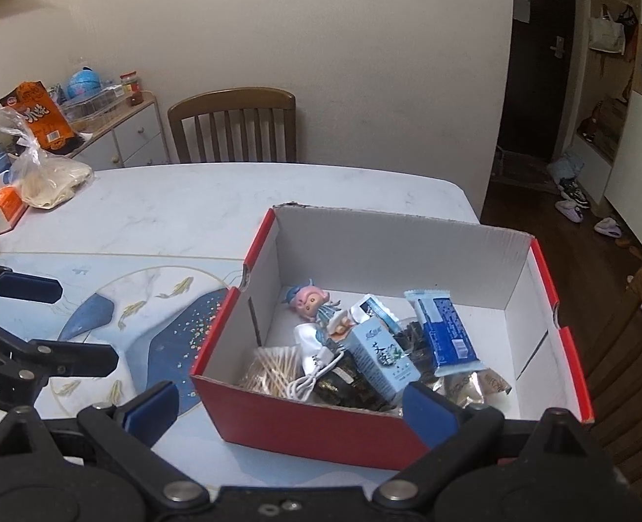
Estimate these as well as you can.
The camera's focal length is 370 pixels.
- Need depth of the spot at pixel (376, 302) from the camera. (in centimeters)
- About 36.0 centimeters.
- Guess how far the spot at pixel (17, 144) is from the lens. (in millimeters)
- 515 millimeters or so.
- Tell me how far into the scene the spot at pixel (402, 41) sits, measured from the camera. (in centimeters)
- Looks like 89.4 centimeters.
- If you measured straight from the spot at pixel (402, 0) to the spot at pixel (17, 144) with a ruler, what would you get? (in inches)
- The distance is about 39.4 inches.
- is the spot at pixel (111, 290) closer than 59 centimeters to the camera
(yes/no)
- yes
